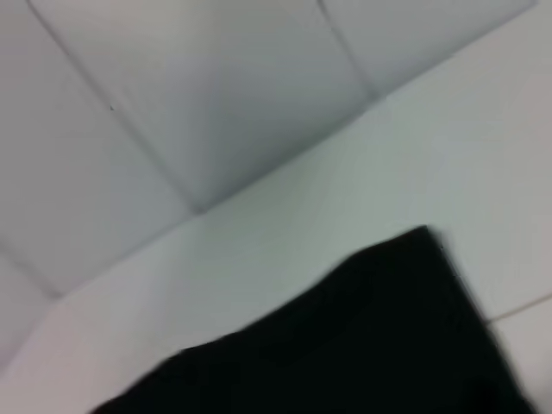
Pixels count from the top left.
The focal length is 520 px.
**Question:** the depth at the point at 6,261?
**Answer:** It's 1.083 meters away.

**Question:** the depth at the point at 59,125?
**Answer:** It's 0.937 meters away.

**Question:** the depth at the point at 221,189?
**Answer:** It's 0.983 meters away.

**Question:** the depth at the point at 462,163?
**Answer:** It's 0.539 meters away.

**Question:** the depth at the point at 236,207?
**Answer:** It's 0.903 meters away.

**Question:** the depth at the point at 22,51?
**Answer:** It's 0.873 meters away.

